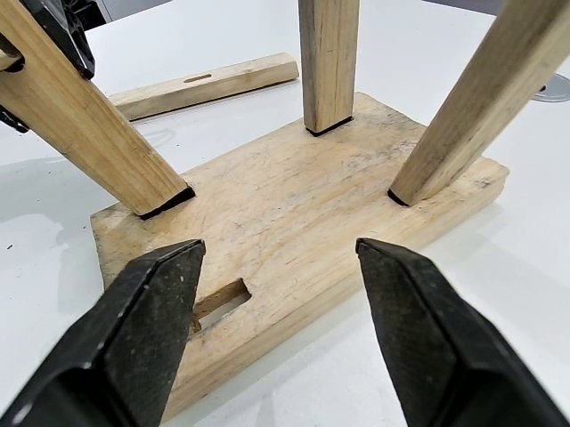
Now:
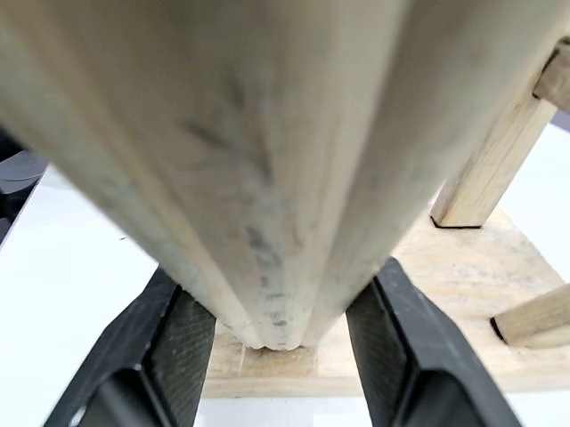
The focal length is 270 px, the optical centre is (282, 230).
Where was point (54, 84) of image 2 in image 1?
out of view
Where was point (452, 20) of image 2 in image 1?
out of view
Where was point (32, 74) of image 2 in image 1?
out of view
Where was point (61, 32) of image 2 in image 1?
out of view
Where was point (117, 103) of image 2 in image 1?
out of view
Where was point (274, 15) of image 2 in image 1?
out of view
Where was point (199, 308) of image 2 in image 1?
on the gripper
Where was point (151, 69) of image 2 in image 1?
out of view
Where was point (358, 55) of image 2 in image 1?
out of view
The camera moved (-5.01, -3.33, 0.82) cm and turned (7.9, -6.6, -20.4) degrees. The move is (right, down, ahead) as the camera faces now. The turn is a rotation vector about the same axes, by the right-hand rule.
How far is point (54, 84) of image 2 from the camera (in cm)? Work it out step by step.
Match in image 1: out of view, so can't triangulate
Depth by eye: about 3.2 cm
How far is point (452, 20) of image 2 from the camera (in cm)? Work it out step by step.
Match in image 1: out of view, so can't triangulate
Depth by eye: about 2.8 cm
